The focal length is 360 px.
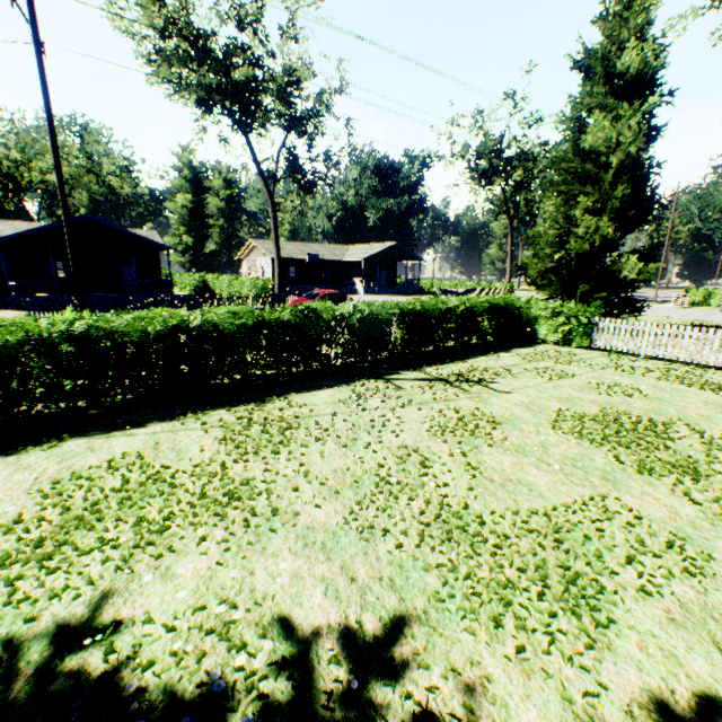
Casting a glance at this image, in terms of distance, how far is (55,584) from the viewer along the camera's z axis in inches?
139

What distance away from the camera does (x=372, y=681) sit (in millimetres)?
2803

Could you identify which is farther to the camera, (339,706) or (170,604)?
(170,604)

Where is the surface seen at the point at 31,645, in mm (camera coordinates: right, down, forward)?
(-2769, 2390, 3029)

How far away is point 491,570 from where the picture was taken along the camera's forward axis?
3.84m

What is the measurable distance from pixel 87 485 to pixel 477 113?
45.5m

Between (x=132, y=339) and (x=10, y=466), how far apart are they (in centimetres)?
308

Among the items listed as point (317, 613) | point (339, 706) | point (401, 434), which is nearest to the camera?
point (339, 706)

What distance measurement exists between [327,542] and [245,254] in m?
51.4

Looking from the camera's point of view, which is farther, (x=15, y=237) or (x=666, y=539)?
(x=15, y=237)

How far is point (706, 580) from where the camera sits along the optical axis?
12.4 ft

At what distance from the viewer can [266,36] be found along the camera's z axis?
2116 centimetres

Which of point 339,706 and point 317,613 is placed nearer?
point 339,706

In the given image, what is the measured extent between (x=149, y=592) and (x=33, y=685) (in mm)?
918

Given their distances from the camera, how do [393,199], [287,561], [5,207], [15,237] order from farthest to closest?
[5,207]
[393,199]
[15,237]
[287,561]

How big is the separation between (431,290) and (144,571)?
55.6 metres

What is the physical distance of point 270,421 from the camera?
757 centimetres

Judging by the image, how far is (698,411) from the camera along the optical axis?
8508 mm

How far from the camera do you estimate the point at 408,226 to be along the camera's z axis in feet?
215

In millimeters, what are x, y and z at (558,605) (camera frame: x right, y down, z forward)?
(1906, 2351, 3475)

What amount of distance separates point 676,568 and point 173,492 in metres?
6.16

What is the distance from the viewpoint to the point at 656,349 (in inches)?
524

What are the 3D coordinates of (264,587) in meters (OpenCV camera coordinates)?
(-0.97, 2.27, 3.62)
